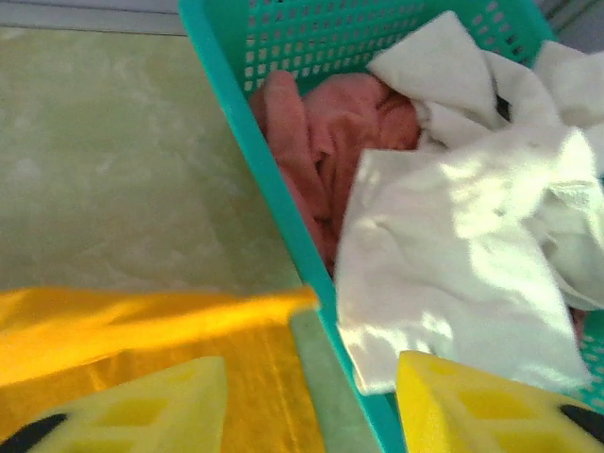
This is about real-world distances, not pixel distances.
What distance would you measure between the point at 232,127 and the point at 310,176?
6.1cm

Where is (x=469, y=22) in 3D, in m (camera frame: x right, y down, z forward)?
(0.135, -0.168, 0.298)

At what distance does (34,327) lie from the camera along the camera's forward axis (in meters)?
0.217

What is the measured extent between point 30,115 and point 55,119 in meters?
0.015

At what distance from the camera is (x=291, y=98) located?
0.225 metres

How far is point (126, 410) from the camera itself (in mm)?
71

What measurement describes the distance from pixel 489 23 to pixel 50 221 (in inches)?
14.22

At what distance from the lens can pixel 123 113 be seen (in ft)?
0.917

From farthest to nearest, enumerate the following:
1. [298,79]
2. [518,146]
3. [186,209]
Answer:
[298,79], [186,209], [518,146]

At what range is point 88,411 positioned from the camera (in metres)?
0.064

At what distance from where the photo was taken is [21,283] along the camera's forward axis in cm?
23.4

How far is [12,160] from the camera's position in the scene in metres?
0.251

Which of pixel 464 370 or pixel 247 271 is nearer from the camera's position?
pixel 464 370

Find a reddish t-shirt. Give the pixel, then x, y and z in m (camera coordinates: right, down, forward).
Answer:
(330, 142), at (0.017, -0.055, 0.238)

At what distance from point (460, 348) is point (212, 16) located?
241 millimetres

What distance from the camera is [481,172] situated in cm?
19.0

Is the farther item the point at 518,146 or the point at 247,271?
the point at 247,271

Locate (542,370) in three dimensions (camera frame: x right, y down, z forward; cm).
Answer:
(14.7, 8.8, 22.4)
